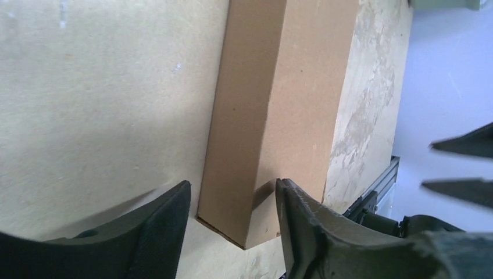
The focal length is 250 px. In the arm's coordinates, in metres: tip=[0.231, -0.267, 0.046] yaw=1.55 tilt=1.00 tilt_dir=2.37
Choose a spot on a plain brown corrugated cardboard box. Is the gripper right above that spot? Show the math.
Plain brown corrugated cardboard box: at (286, 47)
Going straight down, the gripper lands at: (236, 182)
Gap right in the picture ≈ 0.021 m
Gap up in the picture ≈ 0.076 m
Picture right, in the arm's axes = (cos(yaw), sin(yaw)) = (cos(1.55), sin(1.55)) = (0.021, 1.000)
Picture up, in the arm's axes = (-sin(yaw), cos(yaw)) = (-1.000, 0.021)
Move = gap right × picture right + gap up × picture up = 0.021 × (0.021, 1.000) + 0.076 × (-1.000, 0.021) = (-0.076, 0.023) m
New position = tip + move = (0.231, -0.267) + (-0.076, 0.023) = (0.155, -0.244) m
Distance to move = √((-0.076)² + 0.023²) = 0.079 m
Lined up (within 0.02 m)? 0.079 ≥ 0.02, so no
